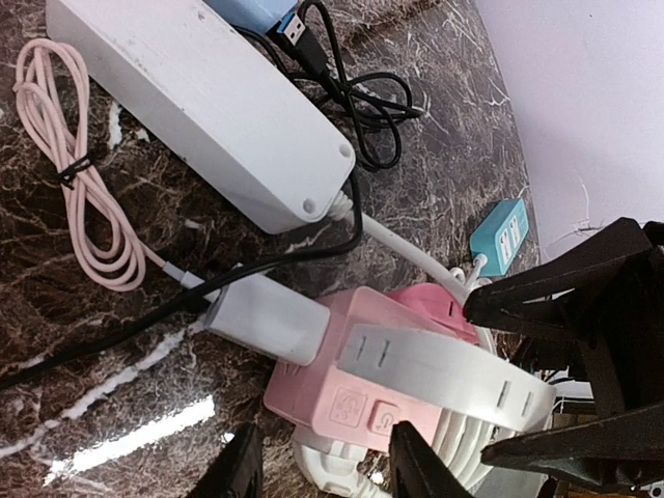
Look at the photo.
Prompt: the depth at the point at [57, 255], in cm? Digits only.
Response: 11.4

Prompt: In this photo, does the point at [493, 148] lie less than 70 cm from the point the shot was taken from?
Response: yes

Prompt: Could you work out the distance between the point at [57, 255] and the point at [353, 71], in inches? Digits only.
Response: 9.2

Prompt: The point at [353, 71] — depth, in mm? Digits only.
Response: 251

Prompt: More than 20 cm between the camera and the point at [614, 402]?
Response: no

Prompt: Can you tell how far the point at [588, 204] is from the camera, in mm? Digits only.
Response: 577

